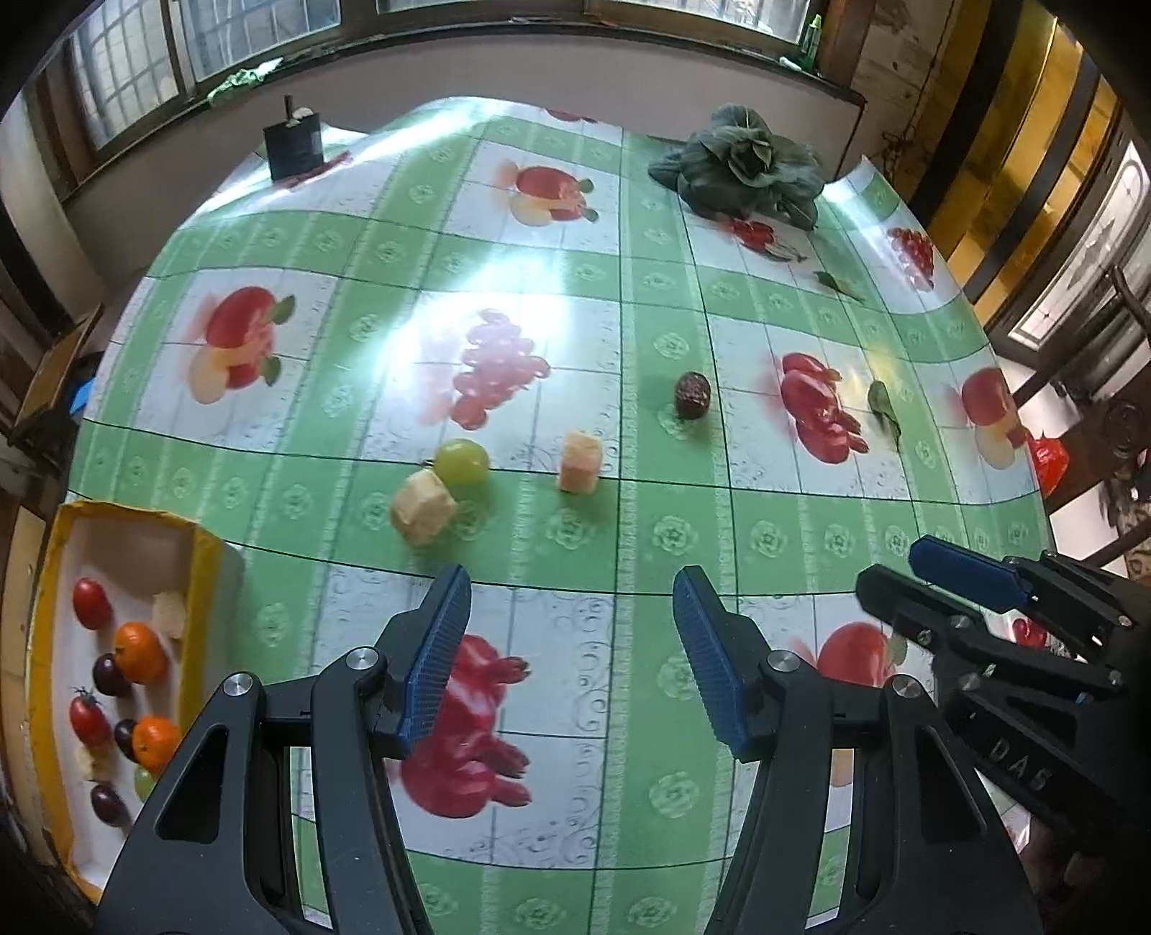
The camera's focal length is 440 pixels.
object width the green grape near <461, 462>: 0.03 m.
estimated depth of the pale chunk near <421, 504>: 0.19 m.
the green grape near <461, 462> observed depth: 0.21 m.
